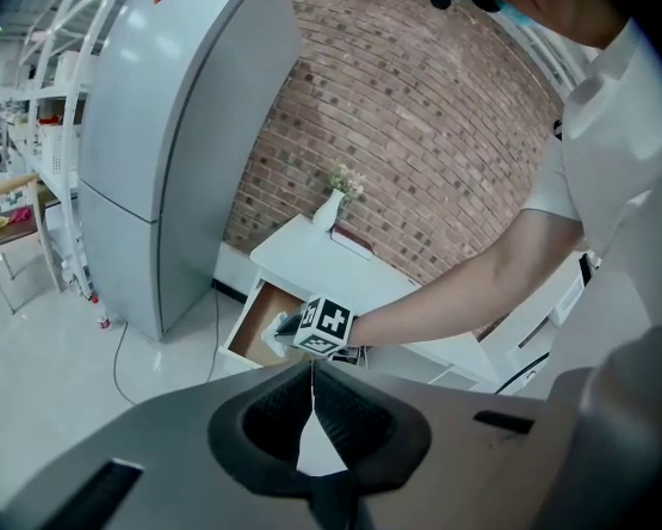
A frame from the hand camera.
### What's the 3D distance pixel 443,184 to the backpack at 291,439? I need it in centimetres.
can't see any backpack

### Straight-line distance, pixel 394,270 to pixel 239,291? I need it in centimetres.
115.2

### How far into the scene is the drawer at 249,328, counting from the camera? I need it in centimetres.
56.2

